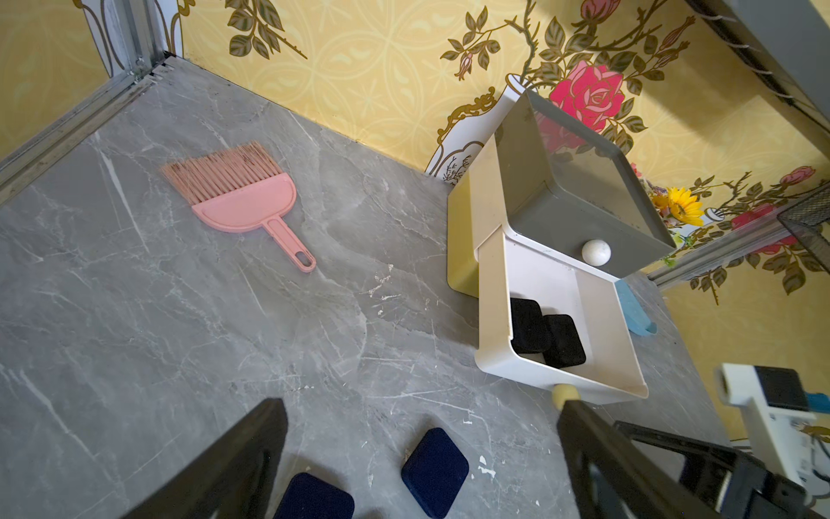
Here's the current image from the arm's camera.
Input: how far is the white knob away from the gripper tips
Output: Estimated at 12.5 in.
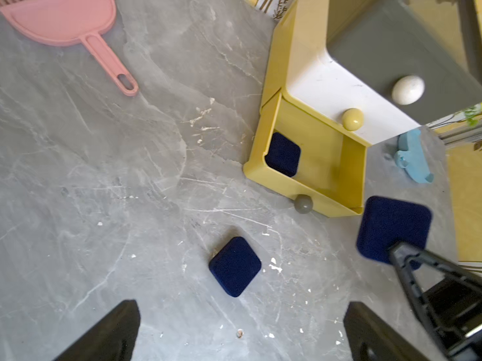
Input: how far is the pink hand brush away from the gripper tips
Output: Estimated at 14.3 in.
